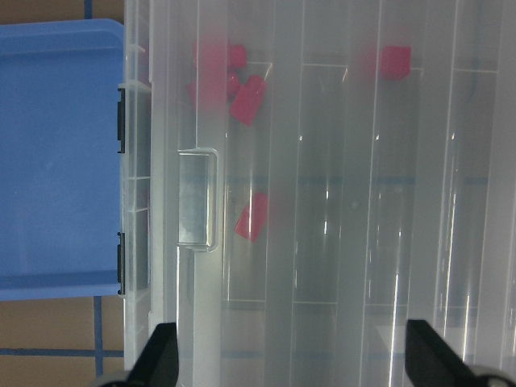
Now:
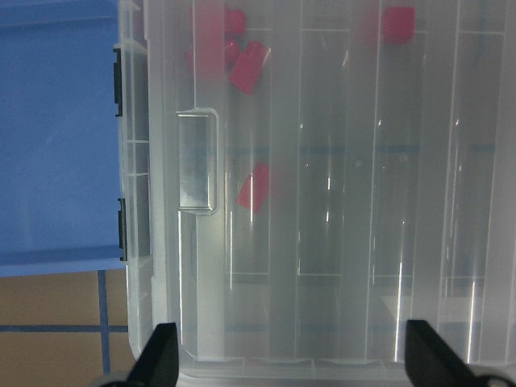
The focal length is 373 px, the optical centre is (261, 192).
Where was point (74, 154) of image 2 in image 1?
[74, 179]
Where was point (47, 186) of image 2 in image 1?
[46, 211]
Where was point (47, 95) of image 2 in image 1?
[49, 121]
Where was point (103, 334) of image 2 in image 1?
[98, 358]
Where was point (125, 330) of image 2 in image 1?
[120, 356]
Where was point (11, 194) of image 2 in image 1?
[10, 218]
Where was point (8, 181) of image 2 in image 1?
[7, 205]
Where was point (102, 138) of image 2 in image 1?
[103, 164]
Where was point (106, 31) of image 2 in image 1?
[110, 60]
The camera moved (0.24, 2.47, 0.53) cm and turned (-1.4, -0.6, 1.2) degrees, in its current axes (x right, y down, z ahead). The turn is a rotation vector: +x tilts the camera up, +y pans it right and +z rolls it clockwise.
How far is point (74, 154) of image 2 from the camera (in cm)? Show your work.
Match in image 1: (74, 179)
Lens distortion: small
With the camera's turn undone = (74, 179) rotated by (1.4, 0.6, -1.2) degrees = (78, 174)
Shift in y = 174 - 154 = 20 px
Pixels from centre = 174 - 192 = -18 px
Depth = (focal length × move down - pixels from centre × move ahead) / shift = (373 × 2.47 - (-18) × 0.53) / 20 = (921.31 - (-9.54)) / 20 = 930.85 / 20 = 46.5 cm
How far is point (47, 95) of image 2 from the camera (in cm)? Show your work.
Match in image 1: (49, 121)
Lens distortion: small
With the camera's turn undone = (49, 121) rotated by (1.4, 0.6, -1.2) degrees = (52, 116)
Shift in y = 116 - 95 = 21 px
Pixels from centre = 116 - 192 = -76 px
Depth = (focal length × move down - pixels from centre × move ahead) / shift = (373 × 2.47 - (-76) × 0.53) / 21 = (921.31 - (-40.28)) / 21 = 961.59 / 21 = 45.8 cm
